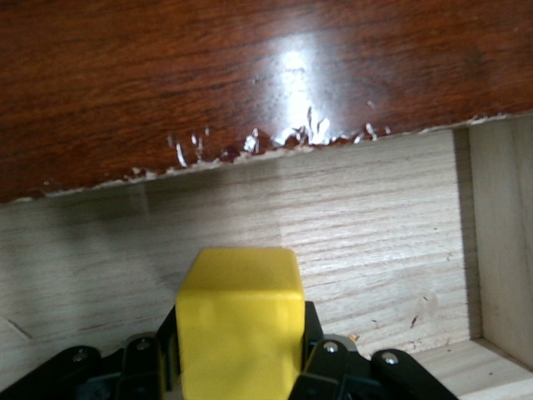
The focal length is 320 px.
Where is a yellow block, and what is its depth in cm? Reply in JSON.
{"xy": [241, 302], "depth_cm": 12.2}
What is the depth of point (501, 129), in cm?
16.4
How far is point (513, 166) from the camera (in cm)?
16.0
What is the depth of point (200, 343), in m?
0.123
